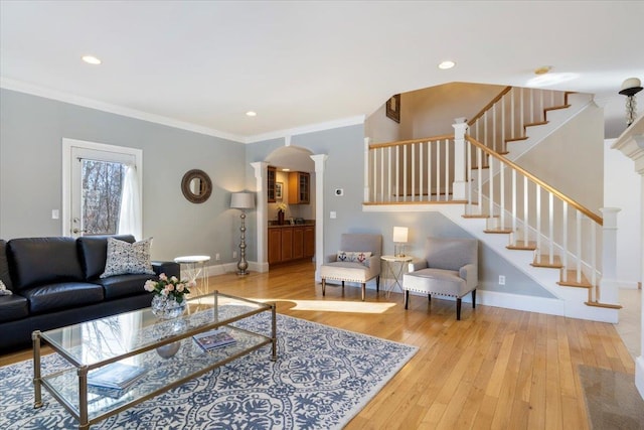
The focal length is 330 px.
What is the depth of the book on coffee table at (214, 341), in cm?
242.6
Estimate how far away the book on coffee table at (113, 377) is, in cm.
189.8
